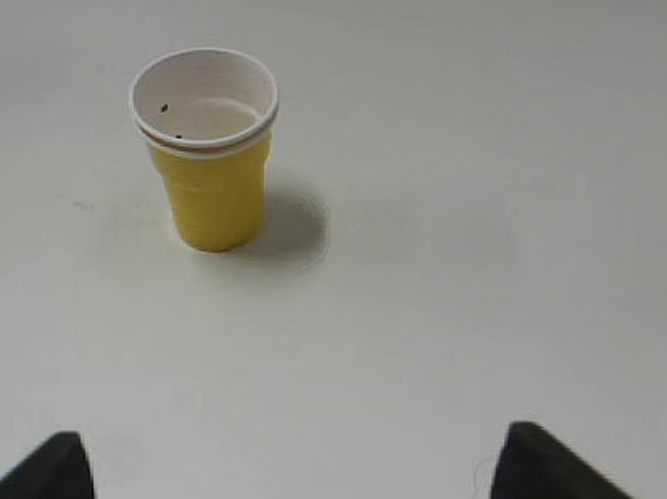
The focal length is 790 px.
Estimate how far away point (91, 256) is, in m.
0.42
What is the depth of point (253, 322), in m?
0.40
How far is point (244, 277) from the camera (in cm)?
41.2
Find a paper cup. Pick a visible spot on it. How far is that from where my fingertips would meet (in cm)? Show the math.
Where the fingertips would meet: pixel (295, 495), depth ≈ 12.1 cm
Paper cup: pixel (207, 150), depth ≈ 35.4 cm
Forward = object depth - fingertip depth = 35.4 - 12.1 = 23.3 cm
Right of the fingertips ≈ -4.2 cm
Down from the fingertips ≈ -10.6 cm
Distance = √(forward² + right² + down²) = √(23.3² + (-4.2)² + (-10.6)²) = 25.9 cm
